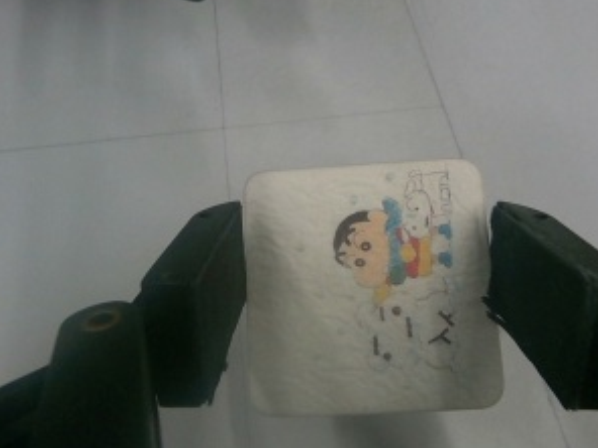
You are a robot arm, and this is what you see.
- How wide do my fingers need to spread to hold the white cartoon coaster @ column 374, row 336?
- 4.7 centimetres.
